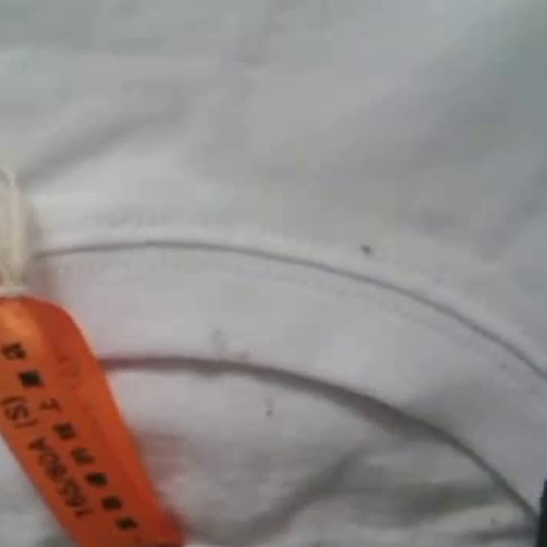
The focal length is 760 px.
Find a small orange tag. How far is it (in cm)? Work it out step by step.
Position in the image: (36, 376)
Edge pixels: (19, 460), (116, 404)
Size in the image = √((116 - 19)² + (460 - 404)²) = 112 px
Actual size ≈ 1.7 cm
Distance from the camera = focal length × actual size / size in the image = 760 × 1.7 / 112 = 11.5 cm
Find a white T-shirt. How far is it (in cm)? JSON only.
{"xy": [395, 260], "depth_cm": 12.3}
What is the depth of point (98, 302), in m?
0.12
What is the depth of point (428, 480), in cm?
12.9
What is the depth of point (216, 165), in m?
0.12
